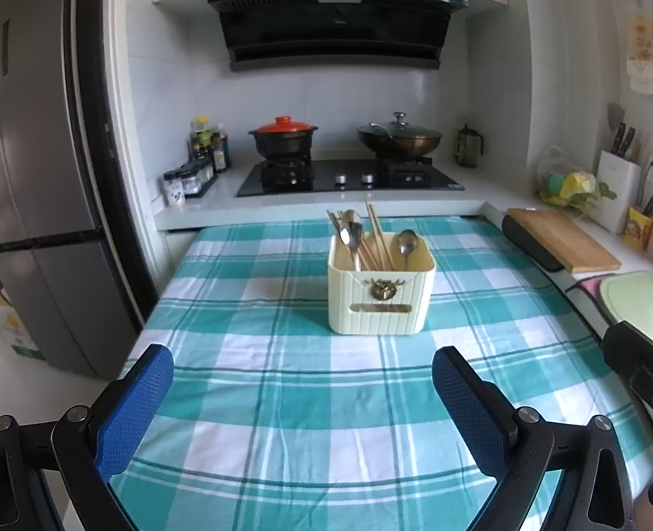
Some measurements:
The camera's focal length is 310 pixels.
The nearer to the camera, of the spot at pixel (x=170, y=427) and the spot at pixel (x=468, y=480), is the spot at pixel (x=468, y=480).
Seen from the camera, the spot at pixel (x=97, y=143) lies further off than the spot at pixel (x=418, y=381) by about 0.212 meters.
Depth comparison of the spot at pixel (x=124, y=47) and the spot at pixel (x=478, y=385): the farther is the spot at pixel (x=124, y=47).
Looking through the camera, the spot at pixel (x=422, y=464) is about 0.303 meters away.
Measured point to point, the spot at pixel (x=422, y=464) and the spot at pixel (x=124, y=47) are 1.074 meters apart.
